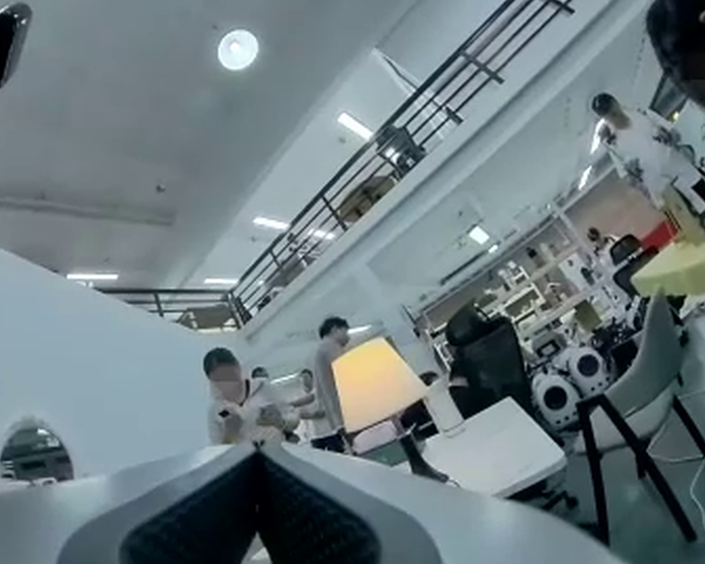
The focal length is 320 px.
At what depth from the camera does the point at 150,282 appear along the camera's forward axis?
6.50m

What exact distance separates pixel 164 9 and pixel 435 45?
3.52 meters

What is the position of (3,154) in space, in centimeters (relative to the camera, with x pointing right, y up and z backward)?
(-511.2, 208.8, -279.5)

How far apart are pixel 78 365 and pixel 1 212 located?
4667 millimetres

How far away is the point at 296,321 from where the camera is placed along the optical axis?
4.62 m

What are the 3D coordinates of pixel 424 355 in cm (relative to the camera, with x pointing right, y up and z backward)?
(80.2, -78.7, -349.8)

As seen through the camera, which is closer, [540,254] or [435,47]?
[540,254]

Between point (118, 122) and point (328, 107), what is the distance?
339.6cm

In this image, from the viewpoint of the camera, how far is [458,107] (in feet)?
11.69

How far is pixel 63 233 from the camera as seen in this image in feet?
14.50

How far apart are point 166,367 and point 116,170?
13.590 feet

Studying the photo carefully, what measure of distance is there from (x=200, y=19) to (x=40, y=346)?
4.46 m

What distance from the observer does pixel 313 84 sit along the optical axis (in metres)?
4.70

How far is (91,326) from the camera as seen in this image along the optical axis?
72.19 inches

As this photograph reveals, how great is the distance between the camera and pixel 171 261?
632.3cm

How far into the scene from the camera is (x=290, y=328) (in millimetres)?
4699

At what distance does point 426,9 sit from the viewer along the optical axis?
3677 millimetres

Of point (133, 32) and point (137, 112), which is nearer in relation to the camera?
point (133, 32)

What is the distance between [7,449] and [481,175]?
4710 mm

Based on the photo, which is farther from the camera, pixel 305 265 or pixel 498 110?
pixel 305 265

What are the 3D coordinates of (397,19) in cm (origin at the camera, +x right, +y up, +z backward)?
(82.6, 364.2, -387.2)
